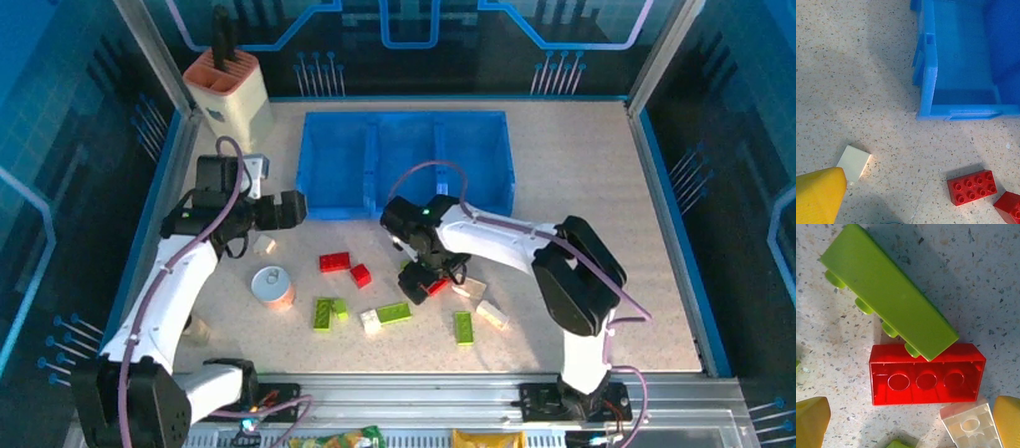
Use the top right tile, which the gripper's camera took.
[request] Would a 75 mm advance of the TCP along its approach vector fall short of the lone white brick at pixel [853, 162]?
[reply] yes
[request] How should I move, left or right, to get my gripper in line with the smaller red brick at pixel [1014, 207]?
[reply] right
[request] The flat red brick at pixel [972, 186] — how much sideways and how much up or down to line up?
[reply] right: 51 mm, then down: 131 mm
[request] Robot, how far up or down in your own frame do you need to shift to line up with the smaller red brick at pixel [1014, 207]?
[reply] down: 146 mm
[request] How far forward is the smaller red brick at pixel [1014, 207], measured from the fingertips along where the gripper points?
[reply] 87 mm
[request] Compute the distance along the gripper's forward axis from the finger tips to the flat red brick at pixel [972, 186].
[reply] 108 mm
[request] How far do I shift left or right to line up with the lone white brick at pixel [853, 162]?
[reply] left: 102 mm
